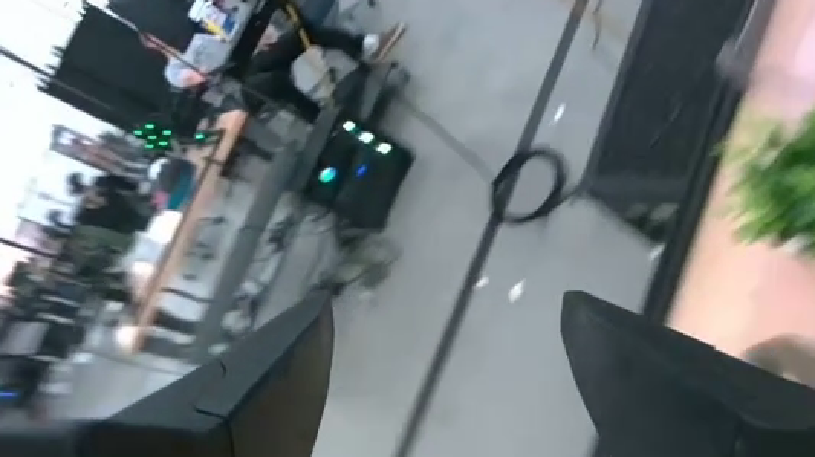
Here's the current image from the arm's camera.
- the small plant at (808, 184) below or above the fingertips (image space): above
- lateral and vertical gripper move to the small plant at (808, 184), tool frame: 0.250 meters right / 0.029 meters down
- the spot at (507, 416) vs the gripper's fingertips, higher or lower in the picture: lower
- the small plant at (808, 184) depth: 0.310 meters
